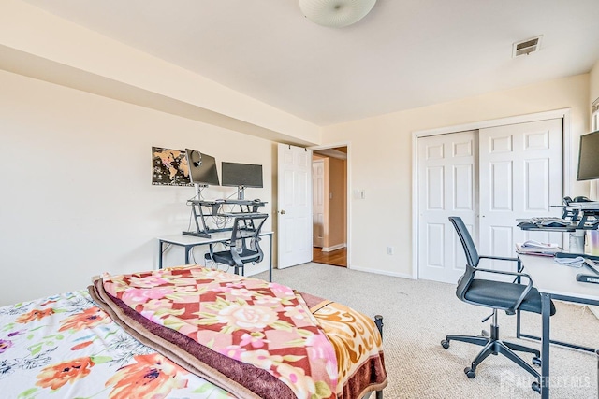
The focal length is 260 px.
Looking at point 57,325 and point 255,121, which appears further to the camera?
point 255,121

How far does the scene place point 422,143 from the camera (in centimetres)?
376

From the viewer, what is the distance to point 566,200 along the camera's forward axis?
6.03 feet

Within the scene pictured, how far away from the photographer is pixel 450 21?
6.34 feet

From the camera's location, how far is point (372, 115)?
4.05m

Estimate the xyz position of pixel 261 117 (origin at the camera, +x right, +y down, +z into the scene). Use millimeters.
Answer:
(-509, -1106, 3490)

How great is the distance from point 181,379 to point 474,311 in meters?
2.89

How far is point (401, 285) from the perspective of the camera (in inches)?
135

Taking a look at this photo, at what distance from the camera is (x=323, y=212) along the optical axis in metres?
6.02

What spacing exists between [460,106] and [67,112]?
4.37 m

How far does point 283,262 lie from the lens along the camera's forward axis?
14.0 feet

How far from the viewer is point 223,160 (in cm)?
361

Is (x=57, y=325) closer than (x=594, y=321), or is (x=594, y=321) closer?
(x=57, y=325)

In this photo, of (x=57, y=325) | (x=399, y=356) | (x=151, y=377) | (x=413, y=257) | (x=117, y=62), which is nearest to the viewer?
(x=151, y=377)

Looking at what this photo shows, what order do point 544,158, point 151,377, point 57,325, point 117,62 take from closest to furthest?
point 151,377
point 57,325
point 117,62
point 544,158

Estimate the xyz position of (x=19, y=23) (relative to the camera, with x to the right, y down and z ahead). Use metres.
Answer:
(-1.87, -1.18, 1.74)

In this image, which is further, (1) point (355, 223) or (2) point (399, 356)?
(1) point (355, 223)

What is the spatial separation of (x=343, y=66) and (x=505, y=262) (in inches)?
119

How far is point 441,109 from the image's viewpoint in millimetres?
3574

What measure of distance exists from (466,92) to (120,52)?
12.3 feet

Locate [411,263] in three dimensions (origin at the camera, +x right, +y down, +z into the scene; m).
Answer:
(1.61, 0.92, 3.75)

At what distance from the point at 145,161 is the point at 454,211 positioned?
3.88 metres

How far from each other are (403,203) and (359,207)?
70 cm
